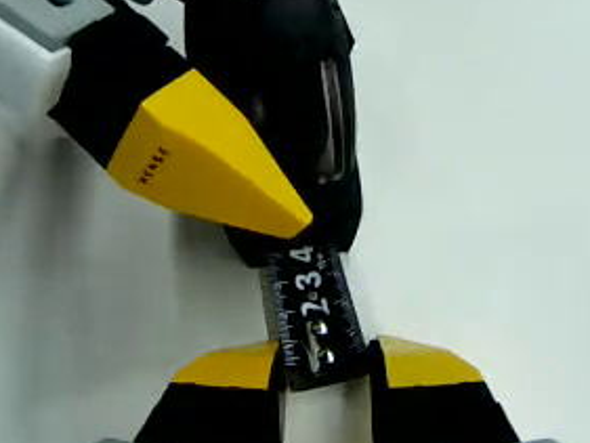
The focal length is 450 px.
[request] What's the camera depth reading for the spot at pixel (227, 240), in inches? Leave out the unit.
[reply] 6.3
[request] Is the spot at pixel (263, 166) more in the foreground than the spot at pixel (376, 166)? (Y/N)
[reply] Y
[request] Along the viewing direction, how far away is the spot at pixel (565, 322), in inches? Leave out the unit.
[reply] 5.0
[request] Along the viewing direction, how far away is the spot at pixel (45, 64), in inches? Leave out the unit.
[reply] 2.9
